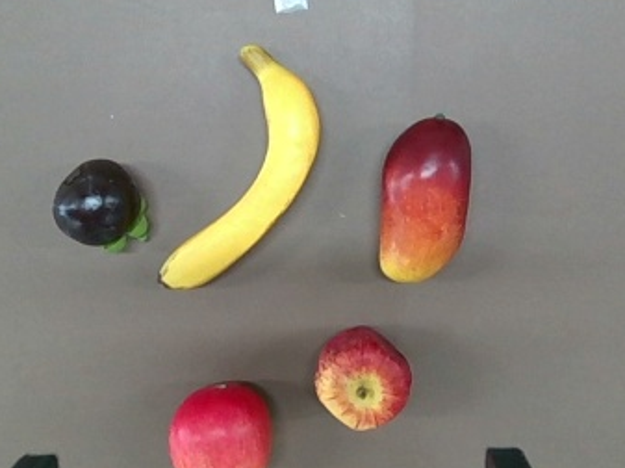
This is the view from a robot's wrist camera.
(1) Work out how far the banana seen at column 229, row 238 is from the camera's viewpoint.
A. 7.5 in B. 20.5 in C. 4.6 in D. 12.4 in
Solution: B. 20.5 in
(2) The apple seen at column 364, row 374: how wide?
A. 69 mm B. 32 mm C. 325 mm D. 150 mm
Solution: A. 69 mm
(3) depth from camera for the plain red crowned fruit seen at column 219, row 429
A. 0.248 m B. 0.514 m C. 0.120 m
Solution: B. 0.514 m
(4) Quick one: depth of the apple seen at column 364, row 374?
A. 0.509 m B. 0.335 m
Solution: A. 0.509 m
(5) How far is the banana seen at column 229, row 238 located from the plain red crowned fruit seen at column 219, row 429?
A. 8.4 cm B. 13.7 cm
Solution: B. 13.7 cm
